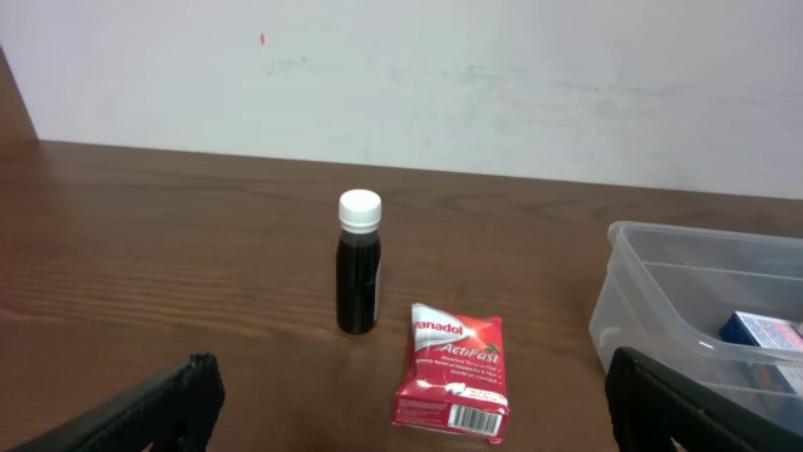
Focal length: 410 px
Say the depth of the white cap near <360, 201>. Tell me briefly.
28.1cm, roughly.
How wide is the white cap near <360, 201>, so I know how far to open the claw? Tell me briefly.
About 2.8cm across.
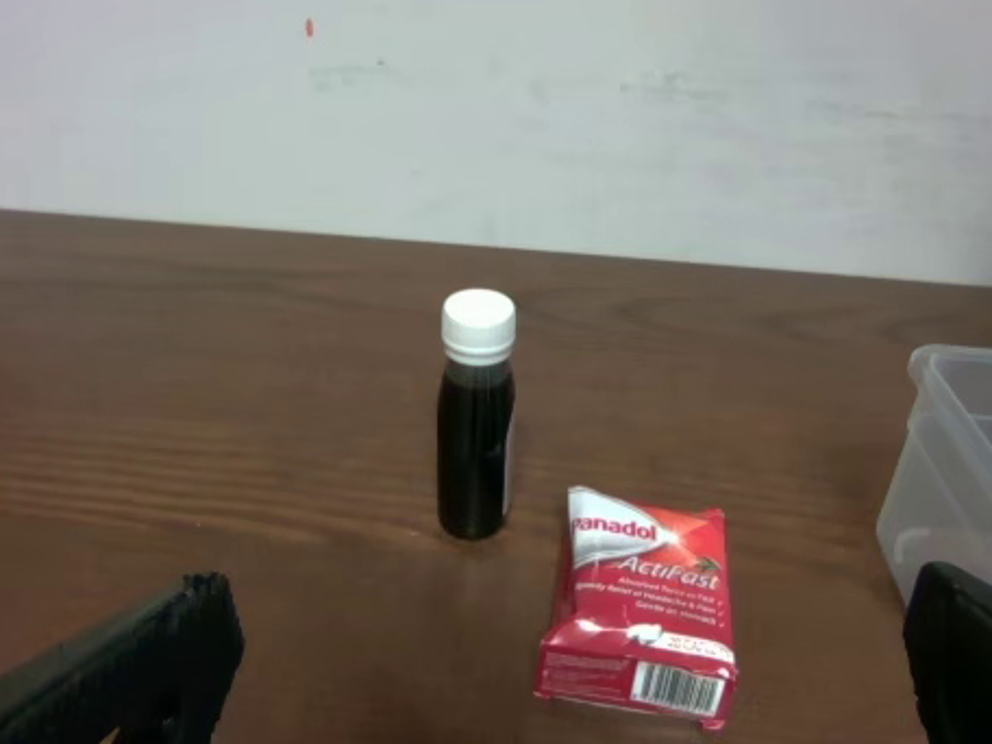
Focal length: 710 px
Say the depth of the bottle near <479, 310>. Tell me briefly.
28.1cm, roughly.
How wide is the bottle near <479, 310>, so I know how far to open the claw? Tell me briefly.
About 3.1cm across.
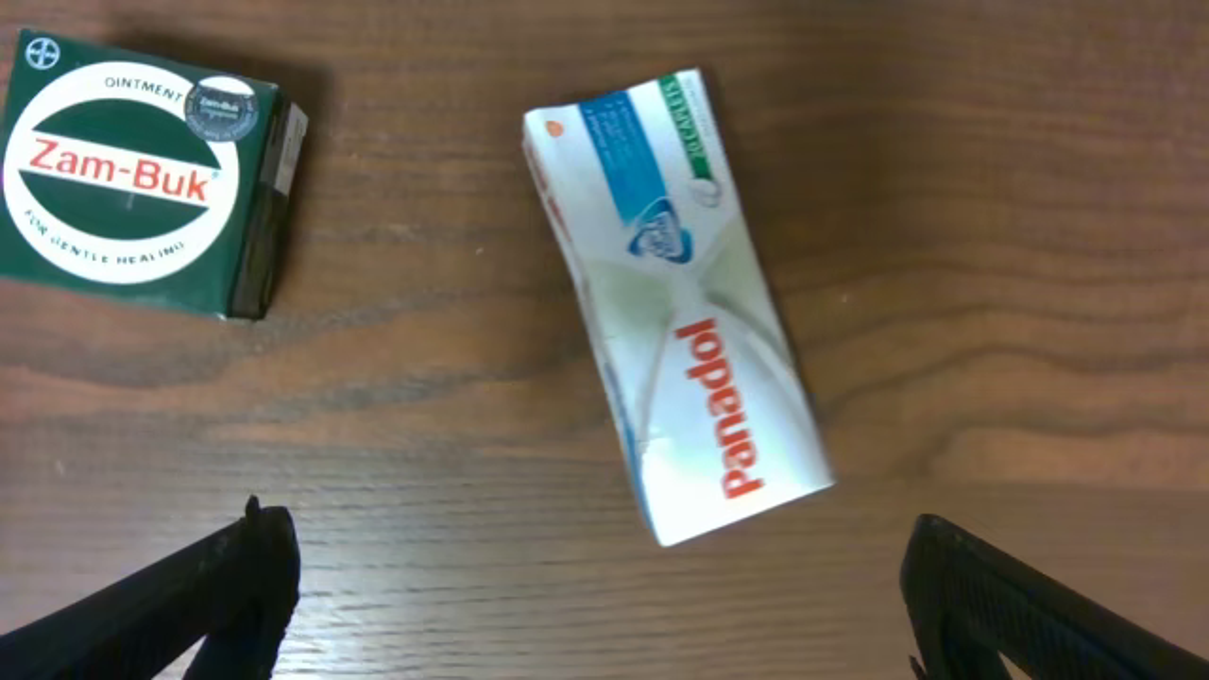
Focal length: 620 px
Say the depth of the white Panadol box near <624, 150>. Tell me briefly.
16.4cm, roughly.
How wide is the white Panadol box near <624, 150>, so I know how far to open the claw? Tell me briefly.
About 5.0cm across.
